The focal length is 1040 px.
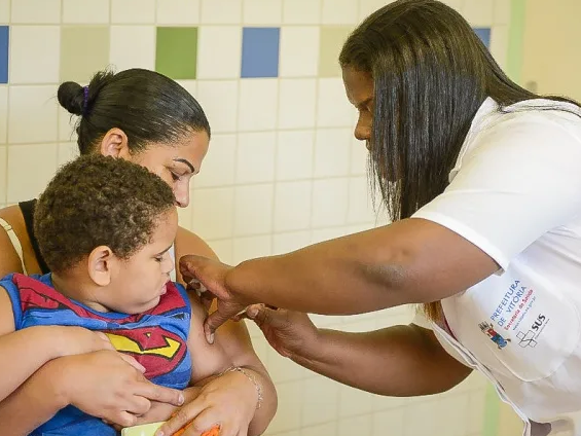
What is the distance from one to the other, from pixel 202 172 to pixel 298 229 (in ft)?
1.20

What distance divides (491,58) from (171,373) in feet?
2.47

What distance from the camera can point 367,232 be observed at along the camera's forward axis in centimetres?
148

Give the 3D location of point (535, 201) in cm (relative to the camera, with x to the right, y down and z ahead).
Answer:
(35, -2, 146)

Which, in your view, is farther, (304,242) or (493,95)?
(304,242)

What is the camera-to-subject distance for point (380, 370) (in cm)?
207

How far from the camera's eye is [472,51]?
1702 mm

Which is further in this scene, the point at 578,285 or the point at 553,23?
the point at 553,23

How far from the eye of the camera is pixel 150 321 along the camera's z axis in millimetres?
1668

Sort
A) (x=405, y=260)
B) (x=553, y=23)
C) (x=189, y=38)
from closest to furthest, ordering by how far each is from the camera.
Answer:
(x=405, y=260)
(x=189, y=38)
(x=553, y=23)

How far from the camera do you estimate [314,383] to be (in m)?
3.04

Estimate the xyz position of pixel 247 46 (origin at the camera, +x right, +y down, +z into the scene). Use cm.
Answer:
(-11, -44, 269)

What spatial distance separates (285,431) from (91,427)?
147 cm

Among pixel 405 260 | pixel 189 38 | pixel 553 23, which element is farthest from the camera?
pixel 553 23

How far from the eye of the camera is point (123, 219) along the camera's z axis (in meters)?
1.57

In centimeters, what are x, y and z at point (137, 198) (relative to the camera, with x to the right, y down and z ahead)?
(-23, -3, 159)

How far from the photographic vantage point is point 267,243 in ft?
9.31

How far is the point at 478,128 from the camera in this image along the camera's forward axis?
165 cm

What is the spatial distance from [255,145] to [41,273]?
3.31 ft

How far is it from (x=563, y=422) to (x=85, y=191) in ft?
2.93

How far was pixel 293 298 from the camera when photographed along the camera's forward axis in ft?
5.06

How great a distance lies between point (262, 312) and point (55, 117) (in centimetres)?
81
